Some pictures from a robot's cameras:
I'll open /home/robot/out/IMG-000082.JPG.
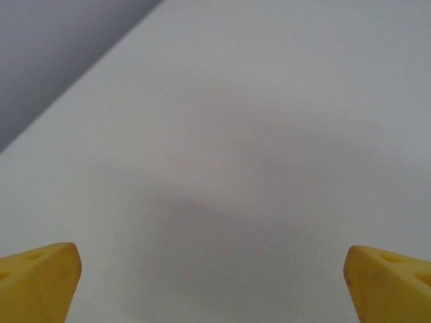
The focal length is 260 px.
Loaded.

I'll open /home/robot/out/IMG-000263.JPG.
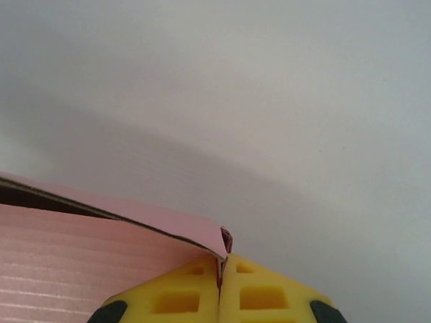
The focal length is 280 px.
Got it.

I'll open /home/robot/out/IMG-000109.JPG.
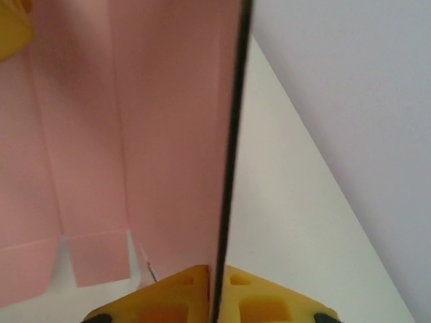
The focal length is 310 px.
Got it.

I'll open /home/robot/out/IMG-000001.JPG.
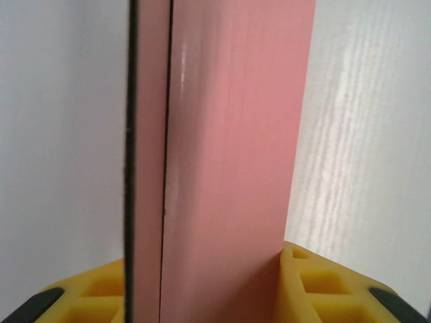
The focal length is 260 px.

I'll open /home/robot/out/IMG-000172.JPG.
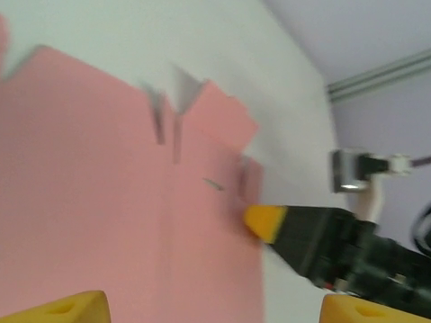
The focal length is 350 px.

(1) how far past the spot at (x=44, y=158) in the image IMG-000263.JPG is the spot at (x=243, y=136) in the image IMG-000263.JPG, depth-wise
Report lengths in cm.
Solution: 3.5 centimeters
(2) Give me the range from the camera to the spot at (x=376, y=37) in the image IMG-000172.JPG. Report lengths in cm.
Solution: 72.2 centimeters
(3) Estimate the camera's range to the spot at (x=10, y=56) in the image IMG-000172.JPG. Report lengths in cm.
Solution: 19.1 centimeters
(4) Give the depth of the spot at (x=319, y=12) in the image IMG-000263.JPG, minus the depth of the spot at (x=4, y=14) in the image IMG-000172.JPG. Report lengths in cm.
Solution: 13.5 centimeters
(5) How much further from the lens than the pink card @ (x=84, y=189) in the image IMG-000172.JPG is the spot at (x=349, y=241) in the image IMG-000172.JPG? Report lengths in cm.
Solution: 7.1 centimeters
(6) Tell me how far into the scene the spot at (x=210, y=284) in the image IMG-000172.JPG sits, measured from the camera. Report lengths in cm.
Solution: 28.4 centimeters
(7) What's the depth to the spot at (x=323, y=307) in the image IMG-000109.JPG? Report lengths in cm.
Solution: 6.7 centimeters
